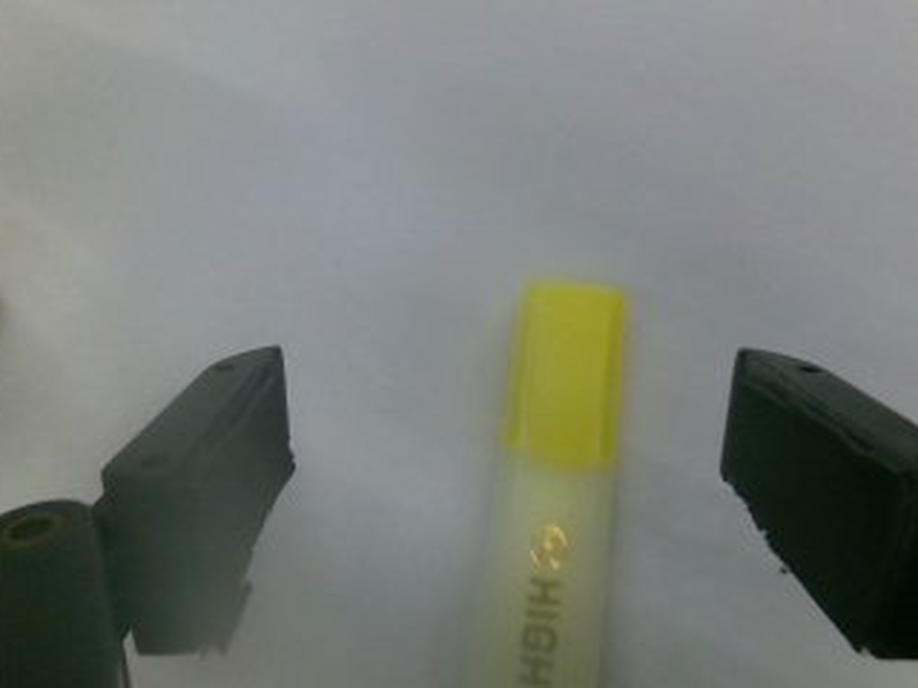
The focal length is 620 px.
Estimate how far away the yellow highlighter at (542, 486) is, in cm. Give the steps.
Real size ≈ 2.2 cm
Edge pixels: (498, 482), (610, 493)
Size in the image = sqrt((610 - 498)^2 + (493 - 482)^2) = 113 px
Distance = focal length * real size / size in the image = 620 * 2.2 / 113 = 12.1 cm
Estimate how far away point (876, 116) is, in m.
0.160
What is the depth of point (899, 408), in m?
0.138
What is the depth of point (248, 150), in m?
0.167
